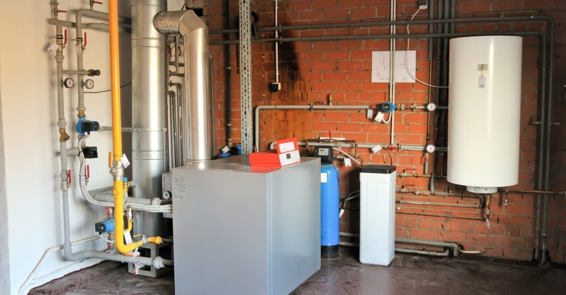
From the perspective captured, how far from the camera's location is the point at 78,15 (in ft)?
11.1

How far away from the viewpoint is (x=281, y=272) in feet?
10.1

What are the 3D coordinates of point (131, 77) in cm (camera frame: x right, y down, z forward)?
(-117, -55, 393)

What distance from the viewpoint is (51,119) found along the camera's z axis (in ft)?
11.1

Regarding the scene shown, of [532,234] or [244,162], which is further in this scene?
[532,234]

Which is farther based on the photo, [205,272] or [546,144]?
[546,144]

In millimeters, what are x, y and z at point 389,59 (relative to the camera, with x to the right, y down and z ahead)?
(865, -713, 4121)

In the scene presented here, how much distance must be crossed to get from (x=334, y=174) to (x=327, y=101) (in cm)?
69

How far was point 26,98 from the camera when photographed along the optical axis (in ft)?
10.5

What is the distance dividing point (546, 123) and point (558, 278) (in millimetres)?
1132

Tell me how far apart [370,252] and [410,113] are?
116 cm

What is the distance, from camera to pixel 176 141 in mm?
4371

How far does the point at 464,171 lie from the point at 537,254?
3.10 feet

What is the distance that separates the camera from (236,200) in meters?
2.92

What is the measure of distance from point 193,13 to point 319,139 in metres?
1.57

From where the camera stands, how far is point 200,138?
338cm

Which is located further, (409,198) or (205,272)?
(409,198)

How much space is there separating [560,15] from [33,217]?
3961 millimetres

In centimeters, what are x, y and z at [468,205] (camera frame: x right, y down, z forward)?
(149, 47, 405)

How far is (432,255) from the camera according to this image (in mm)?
4113

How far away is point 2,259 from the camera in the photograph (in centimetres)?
306
